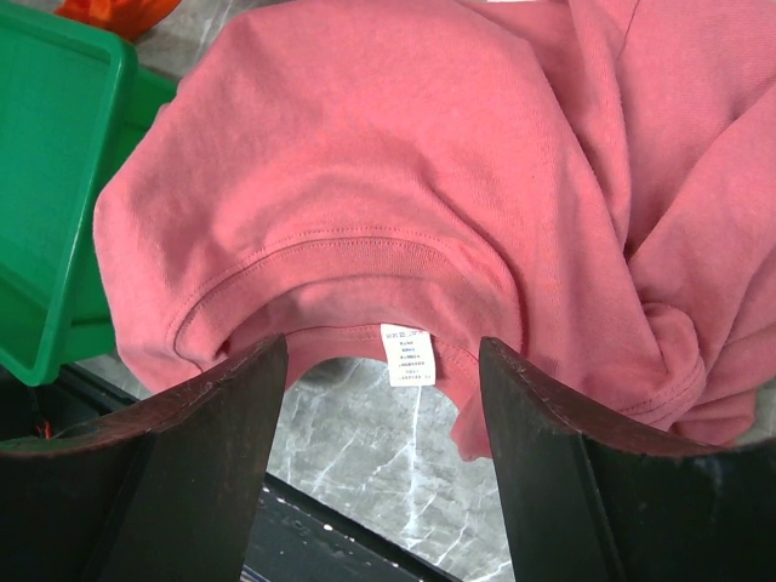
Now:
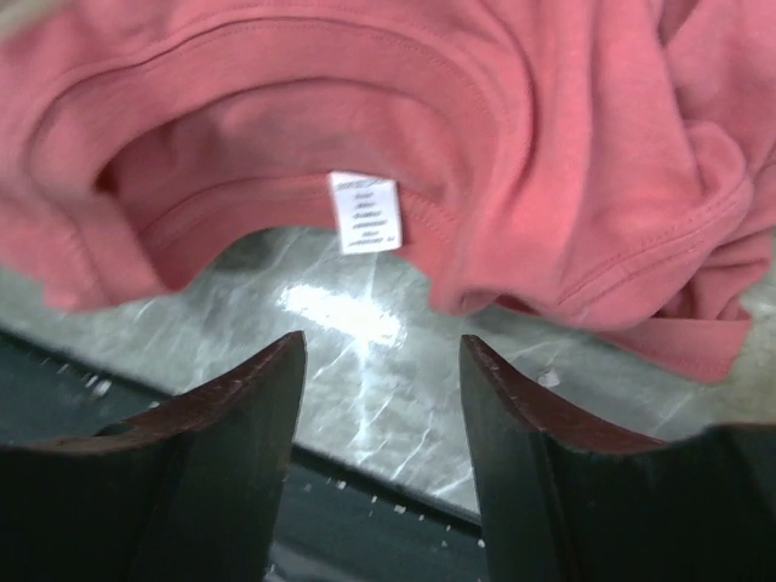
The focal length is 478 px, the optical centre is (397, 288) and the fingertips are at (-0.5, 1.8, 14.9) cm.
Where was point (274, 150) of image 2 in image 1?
[338, 312]
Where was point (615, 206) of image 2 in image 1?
[598, 377]
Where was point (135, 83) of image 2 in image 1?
[242, 283]
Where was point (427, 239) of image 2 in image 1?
[458, 376]
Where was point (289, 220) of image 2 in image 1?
[352, 353]
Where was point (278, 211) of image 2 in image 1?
[343, 347]
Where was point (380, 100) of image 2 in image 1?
[411, 284]
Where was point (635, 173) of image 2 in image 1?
[612, 354]
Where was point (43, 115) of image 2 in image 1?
[186, 316]
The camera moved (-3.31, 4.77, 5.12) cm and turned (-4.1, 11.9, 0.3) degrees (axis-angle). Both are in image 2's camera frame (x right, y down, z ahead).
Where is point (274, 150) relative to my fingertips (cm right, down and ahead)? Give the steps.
Same point in image 1: (338, 312)
Lens distortion: small
With the camera's turn undone = (338, 312) rotated by (4.1, -11.9, -0.3) degrees = (233, 279)
Parallax in y = 279 − 150 = 129 px
Pixels from centre = 279 − 288 = -9 px
Depth = (focal length × move down − pixels from centre × move ahead) ÷ parallax = (478 × 4.77 − (-9) × 5.12) ÷ 129 = (2280.06 − (-46.08)) ÷ 129 = 2326.14 ÷ 129 = 18.0 cm
Right of the camera = (x − centre x) × depth ÷ focal length = (274 − 397) × 18.0 ÷ 478 = -4.6 cm
Down from the camera = (y − centre y) × depth ÷ focal length = (150 − 288) × 18.0 ÷ 478 = -5.2 cm
From the fingertips = (right, down, depth) − fingertips = (-4.6, -5.2, 18.0) − (-0.5, 1.8, 14.9) = (-4.1, -7.0, 3.1) cm
Between the fingers? no
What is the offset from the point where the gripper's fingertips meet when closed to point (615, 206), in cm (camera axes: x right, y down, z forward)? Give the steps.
Same point in image 1: (598, 377)
Lens distortion: small
With the camera's turn undone = (598, 377) rotated by (4.1, -11.9, -0.3) degrees = (488, 337)
Parallax in y = 337 − 206 = 131 px
Pixels from centre = 337 − 288 = 49 px
Depth = (focal length × move down − pixels from centre × move ahead) ÷ parallax = (478 × 4.77 − 49 × 5.12) ÷ 131 = (2280.06 − 250.88) ÷ 131 = 2029.18 ÷ 131 = 15.5 cm
Right of the camera = (x − centre x) × depth ÷ focal length = (615 − 397) × 15.5 ÷ 478 = 7.1 cm
Down from the camera = (y − centre y) × depth ÷ focal length = (206 − 288) × 15.5 ÷ 478 = -2.7 cm
From the fingertips = (right, down, depth) − fingertips = (7.1, -2.7, 15.5) − (-0.5, 1.8, 14.9) = (7.6, -4.5, 0.6) cm
Between the fingers? no
